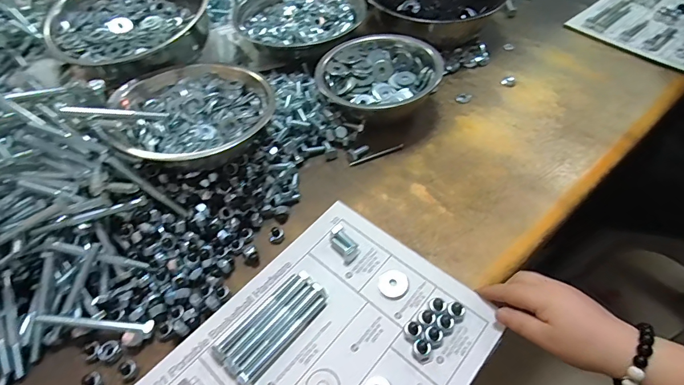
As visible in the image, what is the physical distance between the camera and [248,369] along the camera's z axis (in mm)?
352

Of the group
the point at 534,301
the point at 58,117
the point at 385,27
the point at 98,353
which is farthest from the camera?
the point at 385,27

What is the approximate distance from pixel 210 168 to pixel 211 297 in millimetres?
144

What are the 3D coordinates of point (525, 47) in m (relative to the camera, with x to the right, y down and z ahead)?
(0.324, -0.255, 0.690)

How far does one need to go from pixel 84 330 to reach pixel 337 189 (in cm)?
30.7

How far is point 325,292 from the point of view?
1.326 feet

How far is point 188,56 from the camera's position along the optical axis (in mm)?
563

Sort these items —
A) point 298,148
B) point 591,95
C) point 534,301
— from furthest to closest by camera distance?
point 591,95 → point 298,148 → point 534,301

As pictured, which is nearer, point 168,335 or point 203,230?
point 168,335

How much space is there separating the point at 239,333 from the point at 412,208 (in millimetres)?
244

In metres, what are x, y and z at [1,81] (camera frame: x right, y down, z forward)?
(-0.492, -0.161, 0.567)

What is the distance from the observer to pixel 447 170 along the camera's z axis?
52.0cm

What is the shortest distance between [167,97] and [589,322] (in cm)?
50.0

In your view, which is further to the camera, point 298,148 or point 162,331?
point 298,148

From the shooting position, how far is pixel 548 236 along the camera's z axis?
1.502ft

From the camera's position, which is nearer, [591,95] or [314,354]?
[314,354]

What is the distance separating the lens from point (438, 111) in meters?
0.594

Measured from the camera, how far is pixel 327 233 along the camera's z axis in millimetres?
446

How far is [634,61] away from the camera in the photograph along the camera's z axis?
0.660 m

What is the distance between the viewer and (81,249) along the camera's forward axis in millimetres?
404

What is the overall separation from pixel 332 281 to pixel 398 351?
9.5 cm

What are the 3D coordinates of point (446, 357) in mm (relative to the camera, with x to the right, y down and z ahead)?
(95, 152, 360)

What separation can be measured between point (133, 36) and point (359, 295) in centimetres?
46.6
